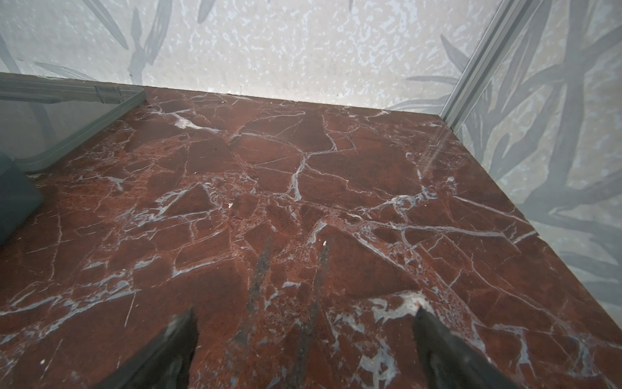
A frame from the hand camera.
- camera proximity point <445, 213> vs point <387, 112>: point <445, 213>
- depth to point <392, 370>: 0.15 m
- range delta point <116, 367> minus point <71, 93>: -0.20 m
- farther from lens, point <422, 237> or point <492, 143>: point <492, 143>
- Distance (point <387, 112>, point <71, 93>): 0.51 m
